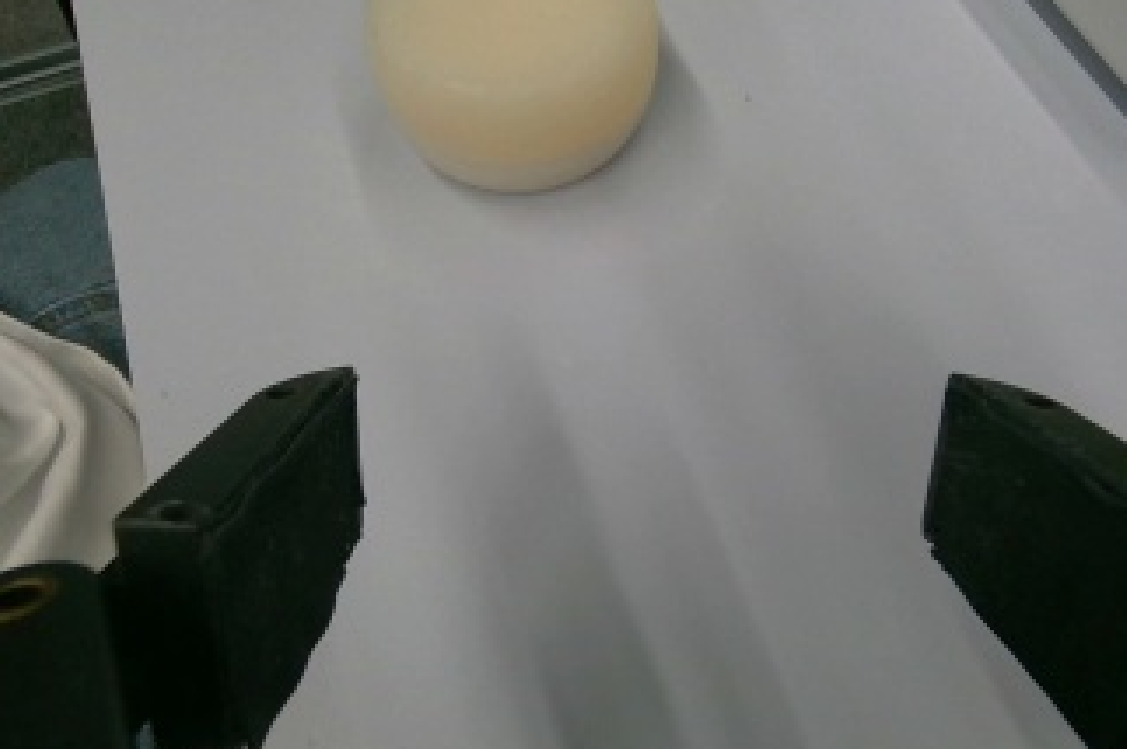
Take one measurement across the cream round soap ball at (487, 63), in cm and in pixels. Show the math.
Real span ≈ 6.0 cm
Edges: (372, 63), (656, 63)
Span in the image = 656 − 372 = 284 px
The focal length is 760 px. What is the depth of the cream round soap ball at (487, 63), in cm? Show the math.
Distance = focal length × real span / span in the image = 760 × 6.0 / 284 = 16.1 cm
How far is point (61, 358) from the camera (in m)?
0.28
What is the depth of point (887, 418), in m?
0.16
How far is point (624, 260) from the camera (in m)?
0.17
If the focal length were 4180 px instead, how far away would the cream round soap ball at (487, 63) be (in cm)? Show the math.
Distance = focal length × real span / span in the image = 4180 × 6.0 / 284 = 88.3 cm
